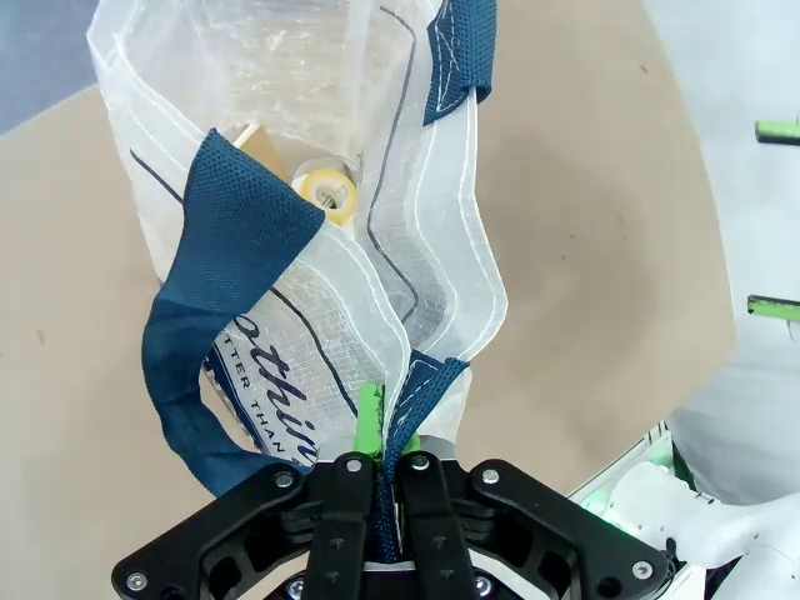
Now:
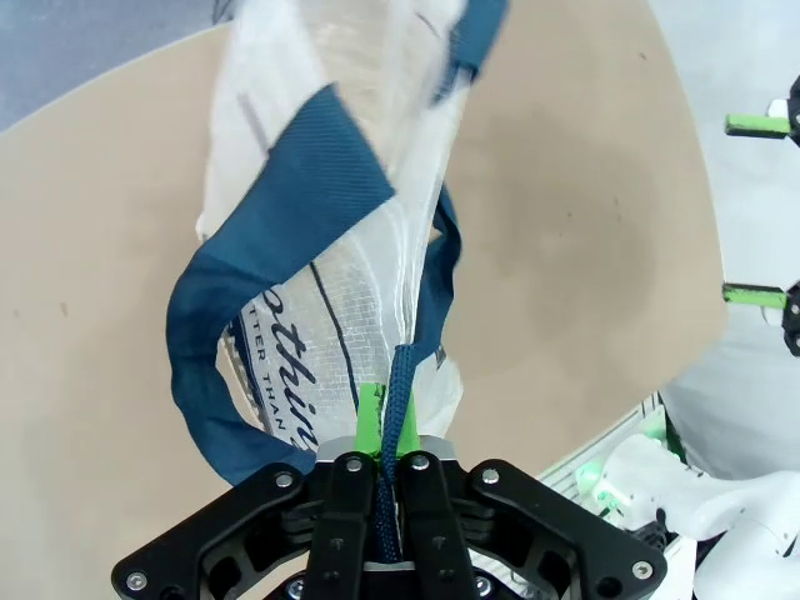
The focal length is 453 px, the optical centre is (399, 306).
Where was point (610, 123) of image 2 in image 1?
[612, 140]
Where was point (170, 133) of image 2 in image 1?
hidden
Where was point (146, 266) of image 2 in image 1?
[124, 297]
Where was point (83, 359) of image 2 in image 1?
[60, 394]
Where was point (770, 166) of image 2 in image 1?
[772, 181]
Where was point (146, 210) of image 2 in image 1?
[124, 237]
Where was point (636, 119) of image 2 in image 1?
[638, 136]
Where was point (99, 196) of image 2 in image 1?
[75, 222]
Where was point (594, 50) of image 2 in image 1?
[593, 65]
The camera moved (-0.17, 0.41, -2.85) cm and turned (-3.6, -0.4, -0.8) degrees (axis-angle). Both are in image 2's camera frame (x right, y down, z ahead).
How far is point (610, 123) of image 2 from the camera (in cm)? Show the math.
Match in image 1: (612, 140)
Lens distortion: too large to triangulate
Depth ≈ 48.5 cm
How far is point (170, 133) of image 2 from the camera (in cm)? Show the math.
Match in image 1: hidden, so can't triangulate
Depth ≈ 35.2 cm
